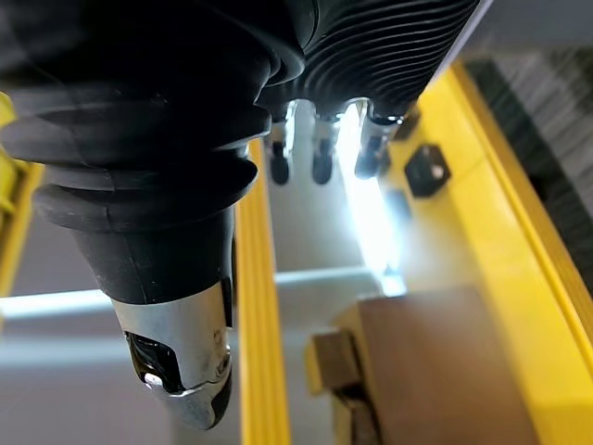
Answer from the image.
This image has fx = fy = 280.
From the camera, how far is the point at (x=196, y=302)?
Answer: 64 millimeters, roughly.
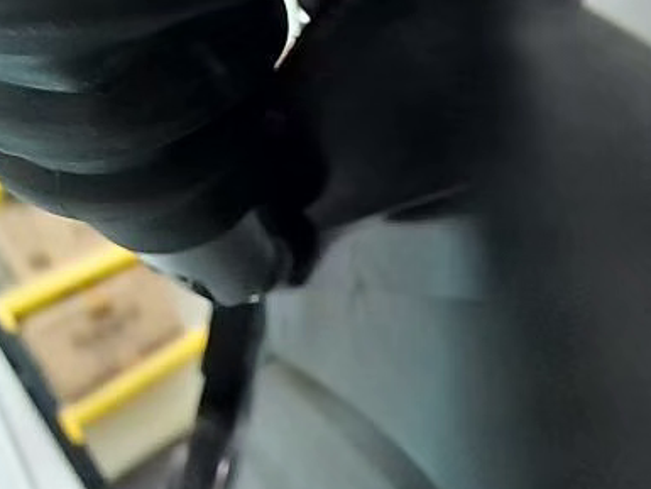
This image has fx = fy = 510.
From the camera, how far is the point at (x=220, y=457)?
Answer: 138 millimeters, roughly.
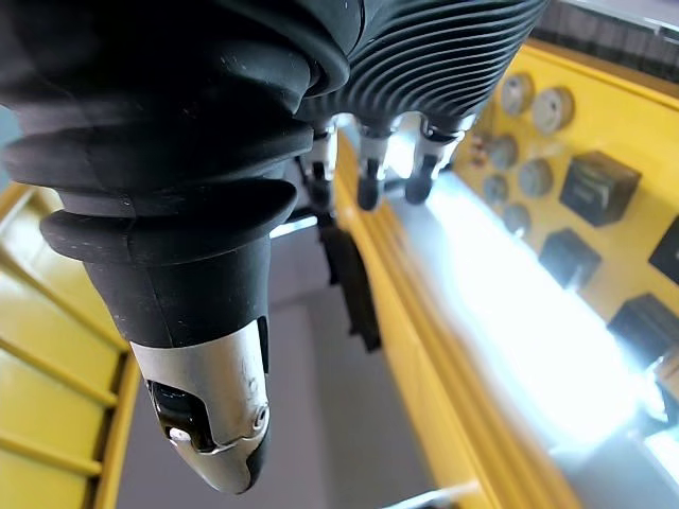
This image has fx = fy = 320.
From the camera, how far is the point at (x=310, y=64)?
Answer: 61 millimeters, roughly.
